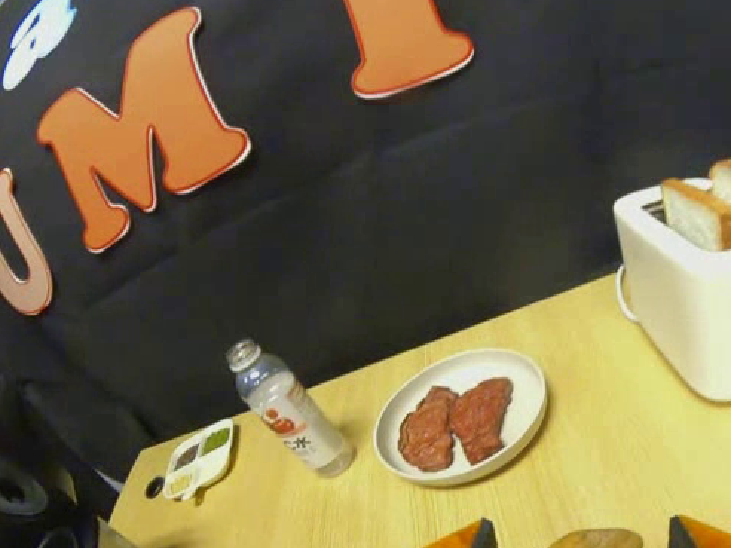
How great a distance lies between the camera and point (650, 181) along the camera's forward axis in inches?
21.98

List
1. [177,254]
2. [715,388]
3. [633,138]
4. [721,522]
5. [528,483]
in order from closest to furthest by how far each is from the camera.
[721,522] < [715,388] < [528,483] < [633,138] < [177,254]

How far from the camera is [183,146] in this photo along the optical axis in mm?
630

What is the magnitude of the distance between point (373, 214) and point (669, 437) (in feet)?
1.54

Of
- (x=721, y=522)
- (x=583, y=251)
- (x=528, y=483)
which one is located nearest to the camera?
(x=721, y=522)

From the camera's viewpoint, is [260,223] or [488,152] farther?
[260,223]

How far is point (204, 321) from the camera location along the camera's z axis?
750 mm

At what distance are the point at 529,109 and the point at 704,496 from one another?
528mm

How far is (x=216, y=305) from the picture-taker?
2.403 feet

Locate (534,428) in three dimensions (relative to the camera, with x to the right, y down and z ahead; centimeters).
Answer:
(14.2, 15.6, 38.1)

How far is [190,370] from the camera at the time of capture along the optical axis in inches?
31.42

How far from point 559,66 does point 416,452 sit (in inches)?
21.27

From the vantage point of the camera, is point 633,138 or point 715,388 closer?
point 715,388

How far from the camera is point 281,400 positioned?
1.563ft

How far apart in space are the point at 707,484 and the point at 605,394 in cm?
15.6

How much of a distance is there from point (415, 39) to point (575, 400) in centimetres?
51.5

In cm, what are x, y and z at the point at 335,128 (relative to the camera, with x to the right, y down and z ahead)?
(-5.3, -20.9, 59.9)

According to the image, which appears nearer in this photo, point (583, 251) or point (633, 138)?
point (633, 138)

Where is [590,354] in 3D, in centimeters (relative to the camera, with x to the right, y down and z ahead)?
(23.6, 9.7, 45.8)

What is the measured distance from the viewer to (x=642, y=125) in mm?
528

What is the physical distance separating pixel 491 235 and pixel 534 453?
0.35 m

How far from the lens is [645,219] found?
353 mm

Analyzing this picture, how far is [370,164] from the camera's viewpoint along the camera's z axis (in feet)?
2.01
